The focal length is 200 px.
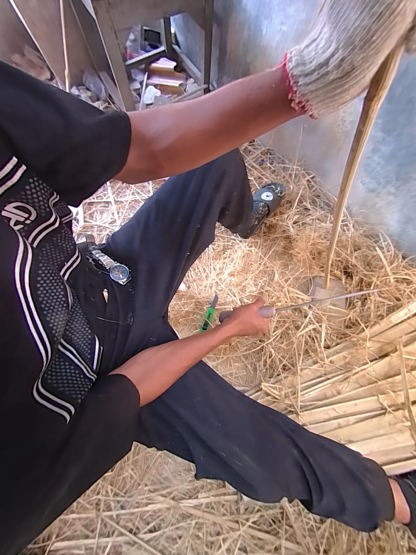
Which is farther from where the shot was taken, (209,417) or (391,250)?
(391,250)

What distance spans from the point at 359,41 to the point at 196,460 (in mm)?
534

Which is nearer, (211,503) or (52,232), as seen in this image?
(52,232)

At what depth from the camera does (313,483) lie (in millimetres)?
378

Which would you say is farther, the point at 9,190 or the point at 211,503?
the point at 211,503

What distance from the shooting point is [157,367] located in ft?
1.20

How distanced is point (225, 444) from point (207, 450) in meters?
0.03

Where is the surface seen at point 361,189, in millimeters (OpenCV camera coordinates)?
(527, -302, 700)

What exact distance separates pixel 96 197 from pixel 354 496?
121.0cm

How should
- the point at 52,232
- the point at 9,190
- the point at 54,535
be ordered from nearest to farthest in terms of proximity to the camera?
the point at 9,190, the point at 52,232, the point at 54,535

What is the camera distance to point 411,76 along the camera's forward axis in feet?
1.54

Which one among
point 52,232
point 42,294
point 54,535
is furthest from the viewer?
point 54,535

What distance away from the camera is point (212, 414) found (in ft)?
1.28

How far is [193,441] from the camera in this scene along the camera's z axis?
0.35 m

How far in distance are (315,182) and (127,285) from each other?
2.753 feet

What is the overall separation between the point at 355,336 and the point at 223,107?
683 millimetres

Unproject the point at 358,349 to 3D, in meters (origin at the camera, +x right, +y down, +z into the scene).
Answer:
(0.436, 0.209, 0.593)

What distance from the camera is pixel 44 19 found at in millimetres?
936

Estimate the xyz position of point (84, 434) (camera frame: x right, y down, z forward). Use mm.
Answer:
(-141, 179, 234)

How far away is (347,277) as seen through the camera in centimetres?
70.8

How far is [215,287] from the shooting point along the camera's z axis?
750 mm

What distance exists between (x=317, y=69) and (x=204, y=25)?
3.655 feet

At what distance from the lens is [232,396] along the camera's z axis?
0.45 meters
